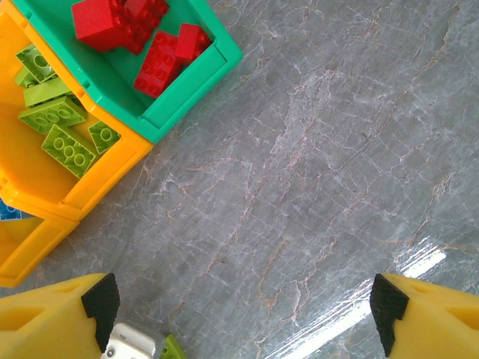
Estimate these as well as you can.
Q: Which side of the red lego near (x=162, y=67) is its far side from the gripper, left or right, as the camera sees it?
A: Left
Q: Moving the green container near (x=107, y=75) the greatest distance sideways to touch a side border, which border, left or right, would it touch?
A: Right
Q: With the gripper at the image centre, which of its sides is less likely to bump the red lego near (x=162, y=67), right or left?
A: Right
